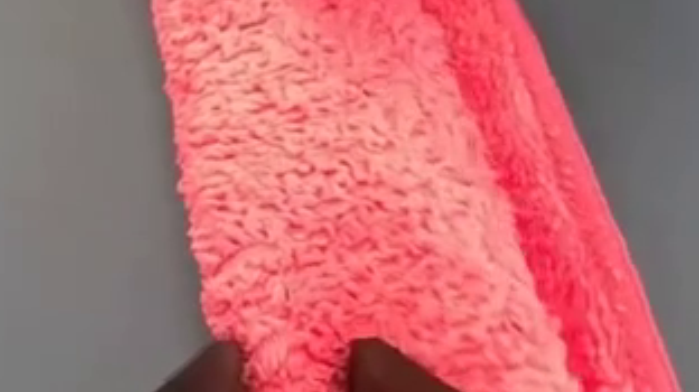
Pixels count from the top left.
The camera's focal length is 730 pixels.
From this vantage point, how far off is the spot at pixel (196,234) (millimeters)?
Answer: 118 mm
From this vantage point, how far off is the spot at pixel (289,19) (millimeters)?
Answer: 134 mm
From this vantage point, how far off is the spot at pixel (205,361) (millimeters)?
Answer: 91 mm
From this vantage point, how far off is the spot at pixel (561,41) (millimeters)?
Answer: 160 mm
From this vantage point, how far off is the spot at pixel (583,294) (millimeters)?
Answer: 124 mm
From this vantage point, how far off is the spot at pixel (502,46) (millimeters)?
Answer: 142 mm
